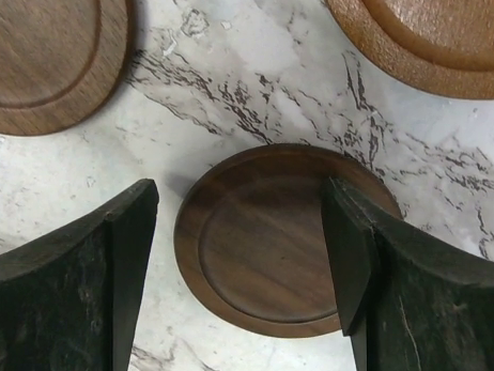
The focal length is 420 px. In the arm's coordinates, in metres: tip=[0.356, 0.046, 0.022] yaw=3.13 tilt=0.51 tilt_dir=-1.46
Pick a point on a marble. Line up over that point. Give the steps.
Marble: at (245, 63)
Where the gripper would land: (239, 182)
Offset right in the picture ≈ 0.003 m
Offset up in the picture ≈ 0.041 m
Picture right, in the arm's axes = (cos(yaw), sin(yaw)) = (cos(3.13), sin(3.13)) = (-1.000, 0.012)
Picture up, in the arm's axes = (-sin(yaw), cos(yaw)) = (-0.012, -1.000)
Move = offset right · picture right + offset up · picture up = 0.003 · (-1.000, 0.012) + 0.041 · (-0.012, -1.000) = (-0.003, -0.041) m
Goal = tip + move = (0.356, 0.046) + (-0.003, -0.041) = (0.353, 0.005) m
Length of the move = √((-0.003)² + (-0.041)²) = 0.041 m
Lined up to begin with (within 0.02 m)? 0.041 ≥ 0.02, so no
